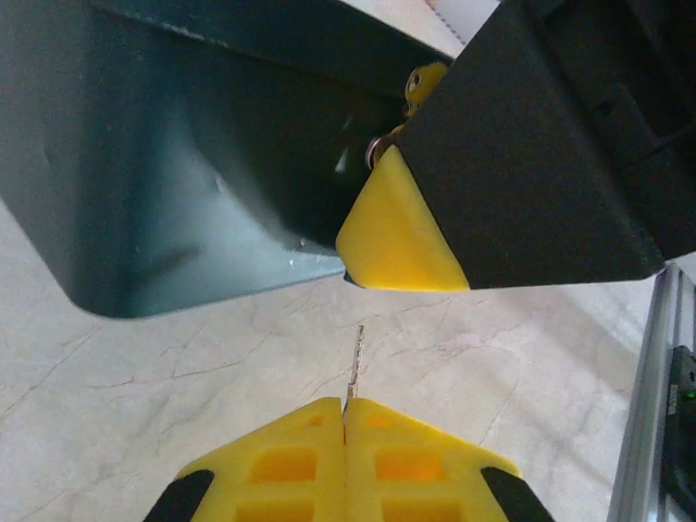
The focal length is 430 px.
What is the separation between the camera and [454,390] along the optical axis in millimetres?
247

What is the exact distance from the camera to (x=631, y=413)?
338 mm

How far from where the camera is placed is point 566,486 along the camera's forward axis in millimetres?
256

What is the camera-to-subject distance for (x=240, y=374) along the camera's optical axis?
0.605ft

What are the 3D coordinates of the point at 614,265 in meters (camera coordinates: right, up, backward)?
(0.049, -0.001, -0.076)

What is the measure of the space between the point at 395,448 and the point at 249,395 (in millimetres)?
123

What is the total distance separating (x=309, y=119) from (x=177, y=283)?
47 millimetres

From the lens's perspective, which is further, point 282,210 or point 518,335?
point 518,335

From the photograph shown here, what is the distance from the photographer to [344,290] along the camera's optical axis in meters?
0.241

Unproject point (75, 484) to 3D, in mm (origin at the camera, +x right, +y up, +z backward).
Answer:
(-86, -72, -136)

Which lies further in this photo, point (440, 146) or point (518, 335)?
point (518, 335)

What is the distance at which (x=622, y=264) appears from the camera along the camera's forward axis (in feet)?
0.247

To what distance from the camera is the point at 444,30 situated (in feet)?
1.939

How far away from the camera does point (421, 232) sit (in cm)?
9.2

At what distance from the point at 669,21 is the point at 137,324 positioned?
18.3 centimetres

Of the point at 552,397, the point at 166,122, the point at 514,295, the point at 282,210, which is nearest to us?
the point at 166,122

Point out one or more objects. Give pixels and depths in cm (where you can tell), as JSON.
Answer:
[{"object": "key", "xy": [356, 364]}, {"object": "box", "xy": [164, 143], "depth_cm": 7.7}, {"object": "padlock", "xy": [419, 91]}]

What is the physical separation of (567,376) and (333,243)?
27.2 cm
